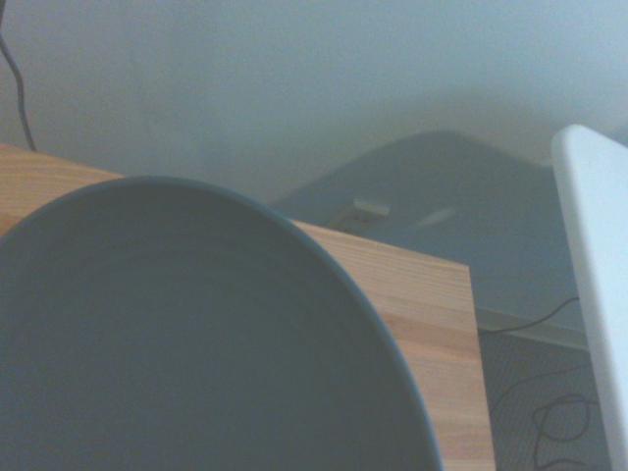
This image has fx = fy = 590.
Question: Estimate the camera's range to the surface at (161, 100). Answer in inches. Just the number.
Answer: 28.3

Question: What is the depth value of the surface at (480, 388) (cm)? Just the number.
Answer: 47.2

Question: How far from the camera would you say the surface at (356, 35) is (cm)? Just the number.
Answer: 63.4

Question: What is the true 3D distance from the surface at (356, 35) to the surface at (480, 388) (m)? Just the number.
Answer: 0.382

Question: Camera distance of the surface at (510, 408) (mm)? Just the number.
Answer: 1435

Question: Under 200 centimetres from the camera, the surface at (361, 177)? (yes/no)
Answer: Yes.

